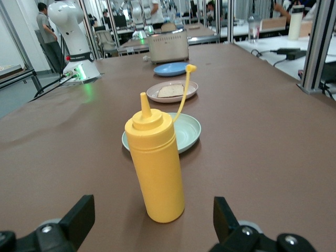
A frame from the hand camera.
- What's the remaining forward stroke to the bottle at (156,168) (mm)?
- approx. 92 millimeters
